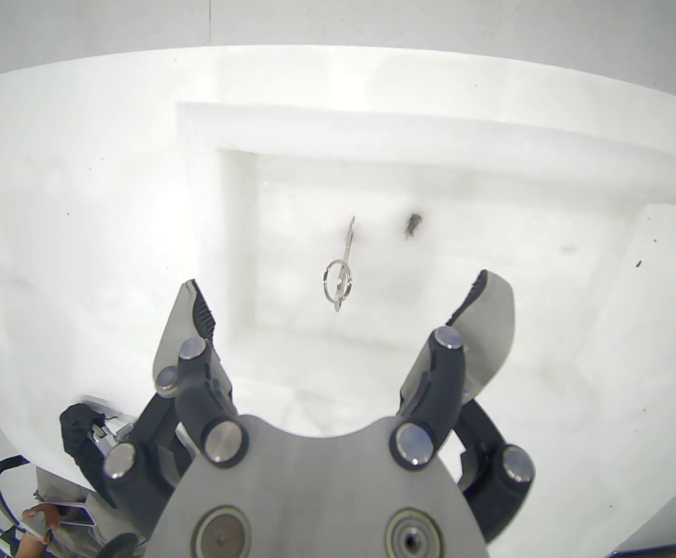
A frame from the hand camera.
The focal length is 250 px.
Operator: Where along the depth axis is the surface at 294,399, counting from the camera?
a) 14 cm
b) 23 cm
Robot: b) 23 cm
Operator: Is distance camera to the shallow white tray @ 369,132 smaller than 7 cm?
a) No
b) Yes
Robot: a) No
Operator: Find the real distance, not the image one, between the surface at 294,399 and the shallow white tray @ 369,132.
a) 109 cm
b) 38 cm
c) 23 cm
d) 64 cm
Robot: c) 23 cm
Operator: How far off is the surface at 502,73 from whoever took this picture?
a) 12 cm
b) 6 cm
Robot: a) 12 cm
